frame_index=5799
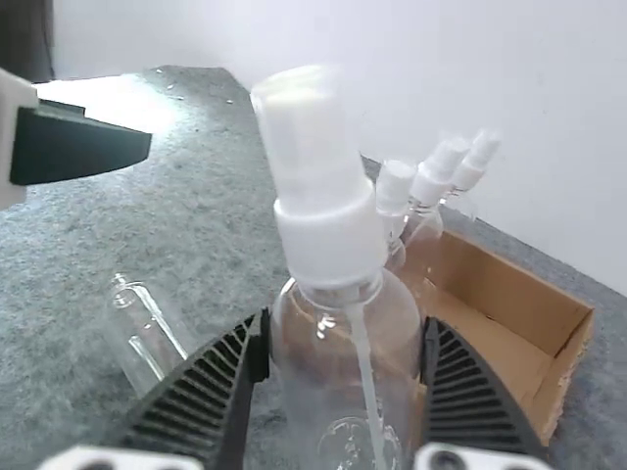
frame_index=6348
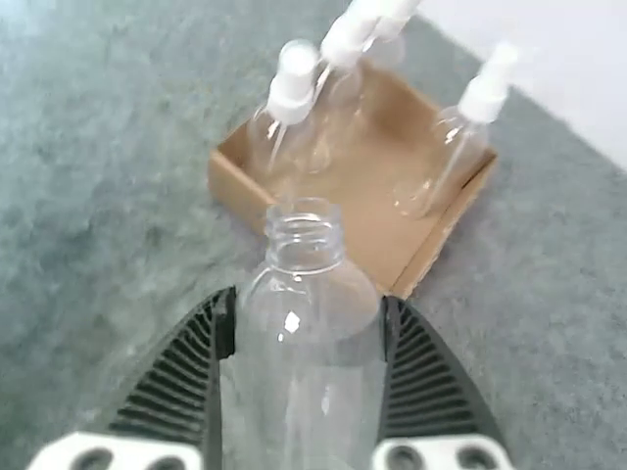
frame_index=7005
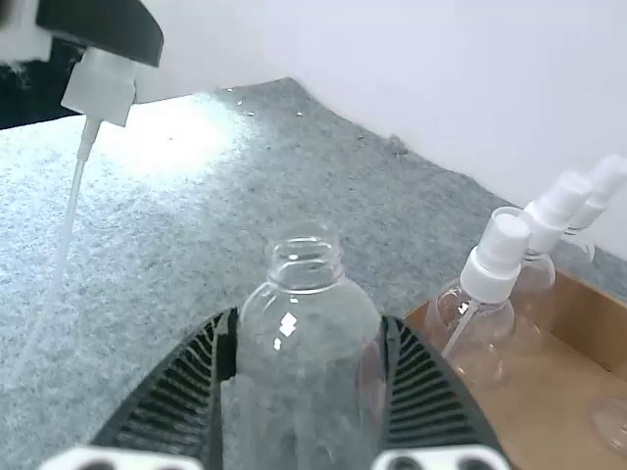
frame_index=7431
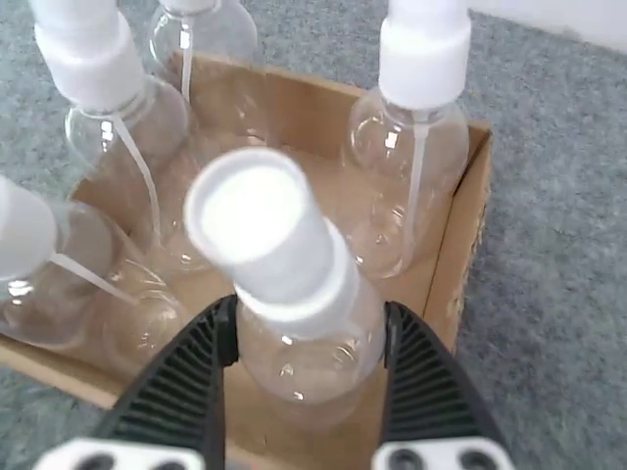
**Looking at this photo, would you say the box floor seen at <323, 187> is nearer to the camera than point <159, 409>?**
no

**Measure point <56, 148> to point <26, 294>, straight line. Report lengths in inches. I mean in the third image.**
~8.4 inches

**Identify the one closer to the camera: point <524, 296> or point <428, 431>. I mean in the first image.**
point <428, 431>

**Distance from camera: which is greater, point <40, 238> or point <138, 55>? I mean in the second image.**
point <138, 55>

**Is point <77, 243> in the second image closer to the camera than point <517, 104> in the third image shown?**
yes

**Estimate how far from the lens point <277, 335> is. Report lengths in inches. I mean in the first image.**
~4.8 inches

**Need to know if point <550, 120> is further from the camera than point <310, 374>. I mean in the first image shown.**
yes

